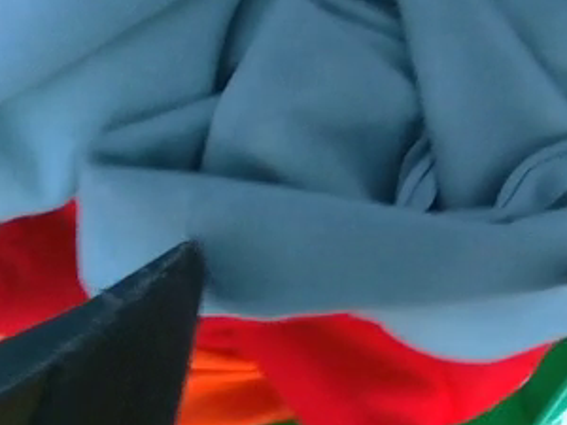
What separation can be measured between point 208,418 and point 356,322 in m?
0.060

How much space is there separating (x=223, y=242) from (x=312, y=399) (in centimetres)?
9.4

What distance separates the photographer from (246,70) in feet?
0.523

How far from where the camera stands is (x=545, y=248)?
0.454ft

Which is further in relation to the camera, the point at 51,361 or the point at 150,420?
the point at 150,420

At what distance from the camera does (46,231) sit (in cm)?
23.0

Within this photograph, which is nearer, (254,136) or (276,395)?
(254,136)

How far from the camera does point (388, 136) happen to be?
0.163m

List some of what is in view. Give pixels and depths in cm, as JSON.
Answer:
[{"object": "crumpled dusty blue-grey t-shirt", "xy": [465, 0], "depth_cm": 14.4}]

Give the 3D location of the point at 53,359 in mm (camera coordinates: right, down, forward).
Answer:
(-27, 17, 94)

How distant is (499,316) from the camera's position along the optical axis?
151 millimetres

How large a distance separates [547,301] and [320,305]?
47 millimetres

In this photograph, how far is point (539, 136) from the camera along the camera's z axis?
14.5cm

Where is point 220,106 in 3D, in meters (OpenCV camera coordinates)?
(-0.013, -0.022, 0.159)

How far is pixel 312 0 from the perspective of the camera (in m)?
0.160

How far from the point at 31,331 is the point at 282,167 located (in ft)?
0.220

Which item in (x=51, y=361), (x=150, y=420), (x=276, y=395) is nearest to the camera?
(x=51, y=361)

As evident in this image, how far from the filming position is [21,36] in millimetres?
140
